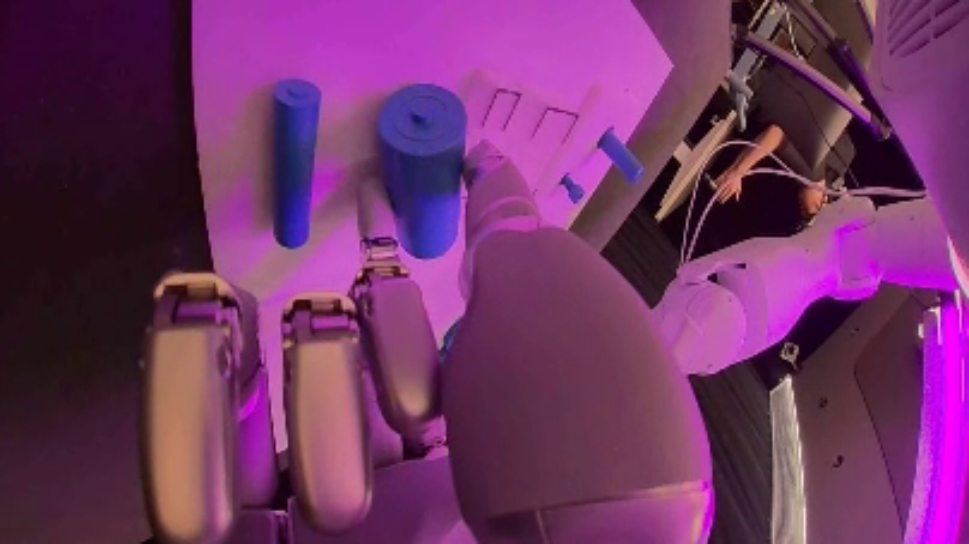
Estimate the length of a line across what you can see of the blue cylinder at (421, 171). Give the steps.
True span ≈ 2.7 cm
Opposite edges: (384, 171), (459, 171)
Span in pixels = 459 - 384 = 75 px
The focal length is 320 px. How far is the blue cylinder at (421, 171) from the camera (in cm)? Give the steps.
Depth = focal length × true span / span in pixels = 320 × 2.7 / 75 = 11.5 cm
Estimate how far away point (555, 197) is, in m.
0.28
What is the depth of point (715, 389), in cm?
160.2
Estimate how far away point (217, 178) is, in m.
0.09
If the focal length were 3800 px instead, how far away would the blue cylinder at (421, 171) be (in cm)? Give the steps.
Depth = focal length × true span / span in pixels = 3800 × 2.7 / 75 = 136.8 cm
